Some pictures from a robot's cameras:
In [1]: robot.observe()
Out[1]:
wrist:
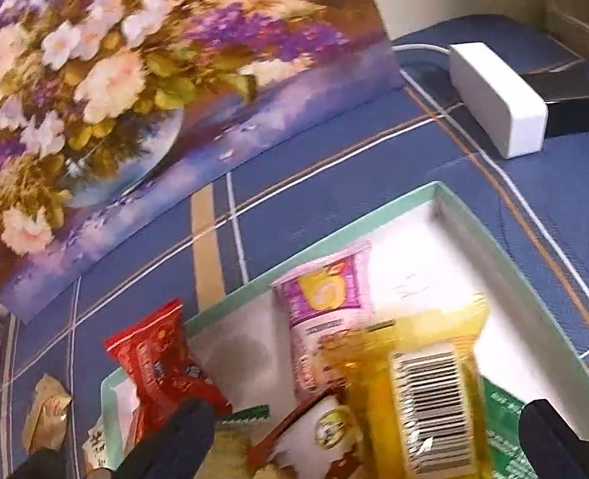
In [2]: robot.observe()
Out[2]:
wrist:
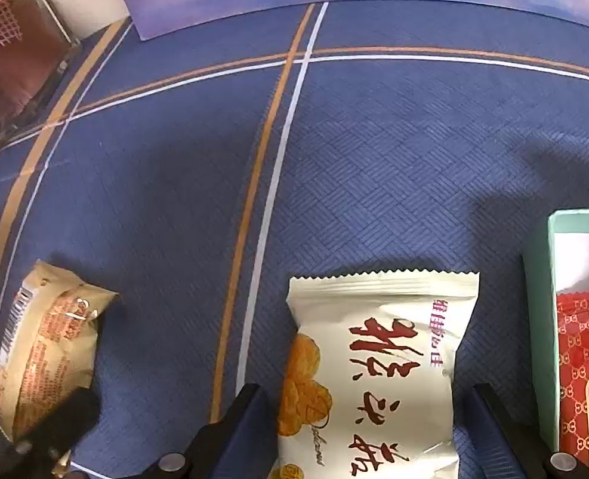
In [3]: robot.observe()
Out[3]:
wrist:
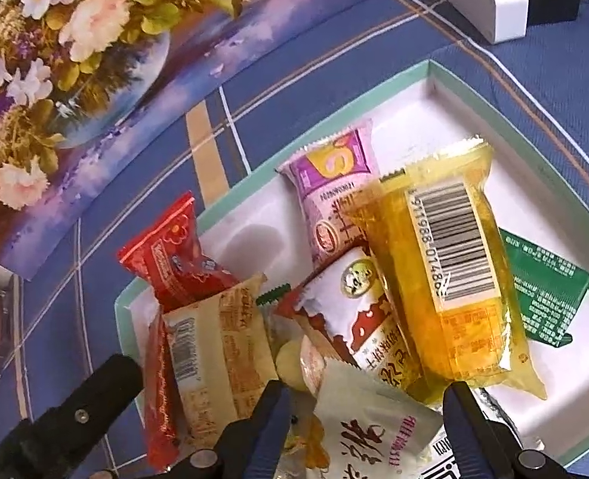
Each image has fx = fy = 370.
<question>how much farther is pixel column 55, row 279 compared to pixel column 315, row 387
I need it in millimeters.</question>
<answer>approximately 248 millimeters</answer>
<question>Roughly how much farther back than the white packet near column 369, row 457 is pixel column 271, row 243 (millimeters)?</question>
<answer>approximately 123 millimeters</answer>
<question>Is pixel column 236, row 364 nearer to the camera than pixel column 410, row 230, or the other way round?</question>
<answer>pixel column 410, row 230</answer>
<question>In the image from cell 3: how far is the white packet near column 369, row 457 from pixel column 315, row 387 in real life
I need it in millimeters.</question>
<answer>approximately 42 millimeters</answer>
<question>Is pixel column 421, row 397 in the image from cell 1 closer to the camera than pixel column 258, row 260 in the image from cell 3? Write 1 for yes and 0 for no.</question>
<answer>1</answer>
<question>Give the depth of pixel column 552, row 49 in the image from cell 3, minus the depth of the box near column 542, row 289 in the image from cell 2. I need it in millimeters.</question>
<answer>111 millimeters</answer>
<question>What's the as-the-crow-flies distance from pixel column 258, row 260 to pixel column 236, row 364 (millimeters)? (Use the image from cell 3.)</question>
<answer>approximately 93 millimeters</answer>
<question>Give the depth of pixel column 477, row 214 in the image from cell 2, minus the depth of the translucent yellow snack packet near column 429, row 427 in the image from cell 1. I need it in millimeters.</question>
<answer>22 millimeters</answer>
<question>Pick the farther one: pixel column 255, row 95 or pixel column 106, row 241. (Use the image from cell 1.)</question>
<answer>pixel column 106, row 241</answer>
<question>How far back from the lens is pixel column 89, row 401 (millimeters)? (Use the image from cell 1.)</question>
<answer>approximately 293 millimeters</answer>
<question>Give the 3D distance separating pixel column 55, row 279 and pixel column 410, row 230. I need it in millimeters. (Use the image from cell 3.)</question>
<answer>approximately 453 millimeters</answer>
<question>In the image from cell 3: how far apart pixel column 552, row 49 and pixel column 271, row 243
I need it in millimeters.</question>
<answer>approximately 258 millimeters</answer>
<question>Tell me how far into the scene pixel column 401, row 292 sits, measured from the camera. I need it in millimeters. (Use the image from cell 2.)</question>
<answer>approximately 112 millimeters</answer>
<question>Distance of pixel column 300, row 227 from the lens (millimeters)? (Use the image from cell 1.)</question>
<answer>approximately 281 millimeters</answer>
